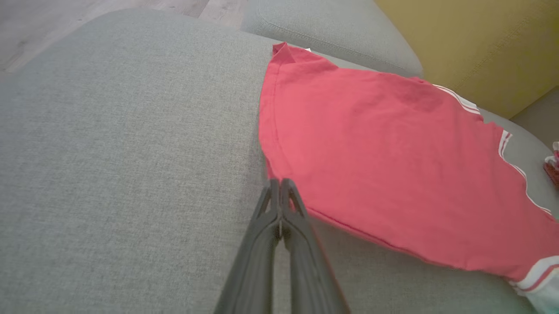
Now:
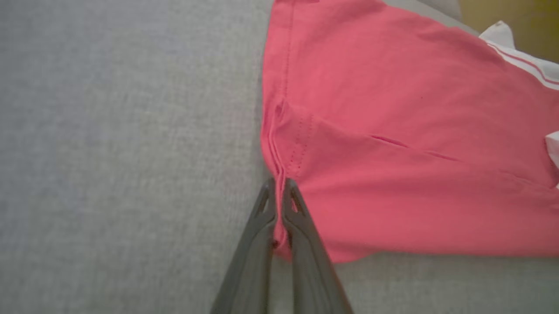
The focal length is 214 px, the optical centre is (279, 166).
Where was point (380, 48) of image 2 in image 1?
[327, 119]
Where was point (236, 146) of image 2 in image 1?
[221, 191]
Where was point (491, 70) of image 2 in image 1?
[422, 126]
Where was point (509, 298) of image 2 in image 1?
[430, 302]
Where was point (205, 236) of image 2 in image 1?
[199, 246]
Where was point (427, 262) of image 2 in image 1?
[353, 269]
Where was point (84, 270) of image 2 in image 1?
[127, 264]
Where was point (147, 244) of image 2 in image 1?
[164, 250]
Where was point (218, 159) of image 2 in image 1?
[209, 199]
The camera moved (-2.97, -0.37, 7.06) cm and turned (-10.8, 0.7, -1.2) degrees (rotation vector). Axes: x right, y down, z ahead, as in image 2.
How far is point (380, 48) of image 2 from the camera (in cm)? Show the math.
Match in image 1: (327, 119)
Lens distortion: small
Corrected for the turn = (327, 119) rotated by (10.8, -0.7, 1.2) degrees = (329, 76)
Disparity in x = 329 - 380 = -51 px
Pixels from centre = 329 - 279 = 50 px
Depth = (focal length × move right - pixels from centre × move ahead) / disparity = (214 × (-2.97) - 50 × 7.06) / (-51) = (-635.58 - 353) / (-51) = -988.58 / (-51) = 19.4 cm
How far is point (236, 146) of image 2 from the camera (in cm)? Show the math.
Match in image 1: (221, 191)
Lens distortion: small
Corrected for the turn = (221, 191) rotated by (10.8, -0.7, 1.2) degrees = (218, 149)
Disparity in x = 218 - 236 = -18 px
Pixels from centre = 218 - 279 = -61 px
Depth = (focal length × move right - pixels from centre × move ahead) / disparity = (214 × (-2.97) - (-61) × 7.06) / (-18) = (-635.58 - (-430.66)) / (-18) = -204.92 / (-18) = 11.4 cm
